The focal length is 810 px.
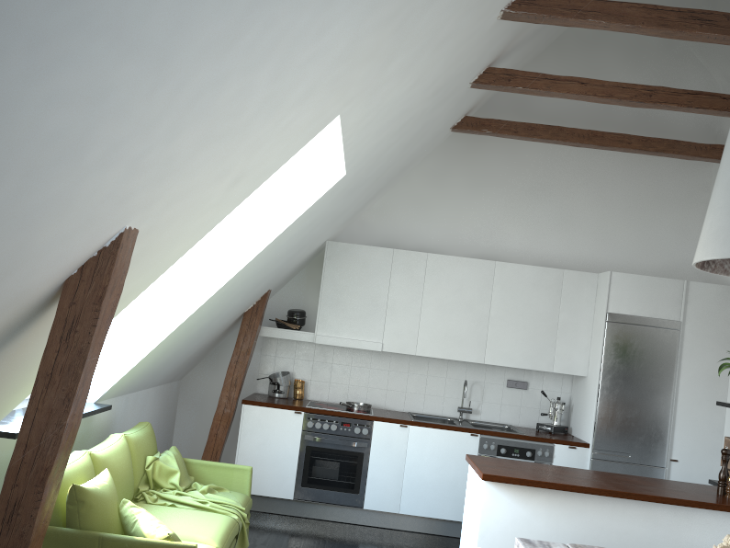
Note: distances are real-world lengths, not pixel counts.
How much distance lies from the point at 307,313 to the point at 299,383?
0.67 meters

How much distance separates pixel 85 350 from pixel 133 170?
70 centimetres

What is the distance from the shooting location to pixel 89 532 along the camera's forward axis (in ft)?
11.4

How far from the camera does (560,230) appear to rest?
7.66 metres

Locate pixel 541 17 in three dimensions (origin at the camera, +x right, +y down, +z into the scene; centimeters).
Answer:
(100, -145, 466)

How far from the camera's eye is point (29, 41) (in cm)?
150

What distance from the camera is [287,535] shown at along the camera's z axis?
6.15 metres

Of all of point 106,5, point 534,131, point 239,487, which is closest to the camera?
point 106,5

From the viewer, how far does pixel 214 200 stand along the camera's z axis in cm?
335

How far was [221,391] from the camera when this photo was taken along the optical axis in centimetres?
693

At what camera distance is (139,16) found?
1718 mm

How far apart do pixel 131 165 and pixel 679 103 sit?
15.5ft

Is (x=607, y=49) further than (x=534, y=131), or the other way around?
(x=607, y=49)

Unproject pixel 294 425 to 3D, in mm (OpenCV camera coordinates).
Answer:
(-593, 1265, 6788)

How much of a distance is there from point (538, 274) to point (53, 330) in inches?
202

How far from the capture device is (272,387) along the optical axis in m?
7.33

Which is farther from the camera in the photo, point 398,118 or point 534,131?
point 534,131

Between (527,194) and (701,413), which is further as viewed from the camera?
(527,194)

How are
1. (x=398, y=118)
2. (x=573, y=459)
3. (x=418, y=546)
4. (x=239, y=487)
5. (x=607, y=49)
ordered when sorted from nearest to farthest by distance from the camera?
(x=398, y=118), (x=239, y=487), (x=418, y=546), (x=573, y=459), (x=607, y=49)

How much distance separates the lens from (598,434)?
6.76 m

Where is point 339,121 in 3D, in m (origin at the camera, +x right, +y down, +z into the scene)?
(-0.12, -0.73, 3.90)

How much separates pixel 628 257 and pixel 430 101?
3222 mm

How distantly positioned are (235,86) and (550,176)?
5.65 meters
